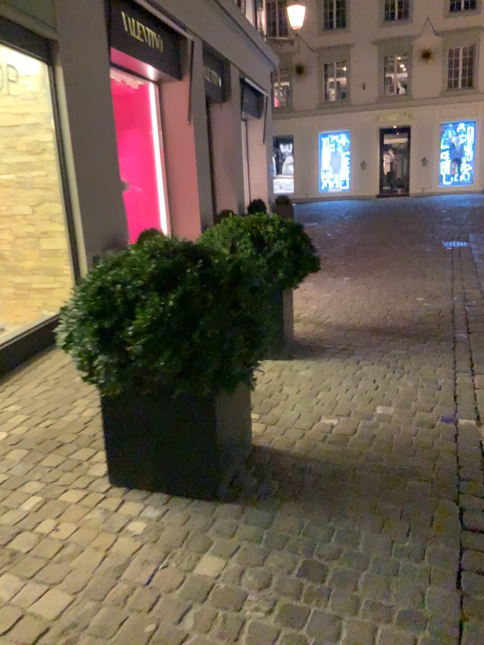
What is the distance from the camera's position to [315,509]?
209 cm

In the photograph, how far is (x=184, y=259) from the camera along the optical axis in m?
2.07

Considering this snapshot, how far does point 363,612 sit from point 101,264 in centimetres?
153

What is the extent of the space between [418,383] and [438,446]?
79 centimetres

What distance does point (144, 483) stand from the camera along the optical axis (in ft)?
7.15

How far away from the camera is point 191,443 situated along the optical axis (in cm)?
207

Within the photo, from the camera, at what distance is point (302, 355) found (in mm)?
3793

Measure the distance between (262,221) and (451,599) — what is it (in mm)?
2575

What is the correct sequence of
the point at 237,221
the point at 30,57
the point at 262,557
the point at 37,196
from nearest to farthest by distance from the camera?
1. the point at 262,557
2. the point at 237,221
3. the point at 30,57
4. the point at 37,196

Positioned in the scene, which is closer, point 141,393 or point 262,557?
point 262,557

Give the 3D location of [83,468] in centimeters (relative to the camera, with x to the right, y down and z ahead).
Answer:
(-70, 68, 240)

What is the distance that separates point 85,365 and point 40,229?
10.3 feet

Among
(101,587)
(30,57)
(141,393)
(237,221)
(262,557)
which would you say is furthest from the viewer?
(30,57)

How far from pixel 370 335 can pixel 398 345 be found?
0.29 m

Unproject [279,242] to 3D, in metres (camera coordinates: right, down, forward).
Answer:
(0.26, -0.48, 3.54)

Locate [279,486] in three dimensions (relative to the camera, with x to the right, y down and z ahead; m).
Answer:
(0.16, 0.71, 2.23)

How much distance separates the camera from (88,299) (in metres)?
1.96

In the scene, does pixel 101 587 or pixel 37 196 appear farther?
pixel 37 196

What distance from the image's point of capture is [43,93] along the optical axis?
4410mm

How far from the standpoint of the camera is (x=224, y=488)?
2.18 m

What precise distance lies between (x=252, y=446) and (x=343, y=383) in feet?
3.15

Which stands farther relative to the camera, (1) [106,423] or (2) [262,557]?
(1) [106,423]

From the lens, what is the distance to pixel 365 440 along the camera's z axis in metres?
2.58
